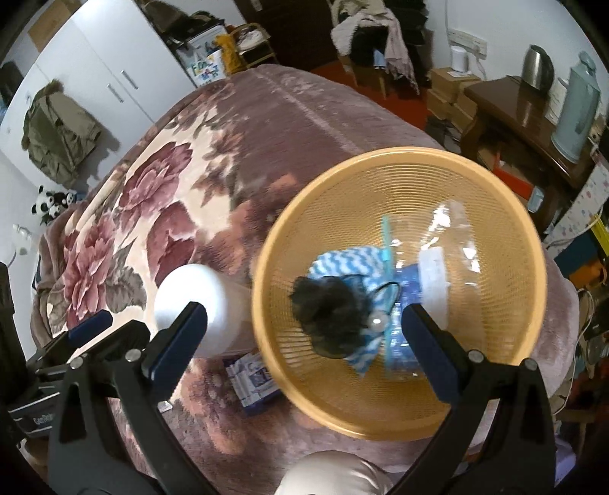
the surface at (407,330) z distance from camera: 101 mm
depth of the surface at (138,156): 831 mm
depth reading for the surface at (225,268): 374 mm
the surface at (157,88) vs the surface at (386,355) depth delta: 894 mm
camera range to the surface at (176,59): 1034 mm
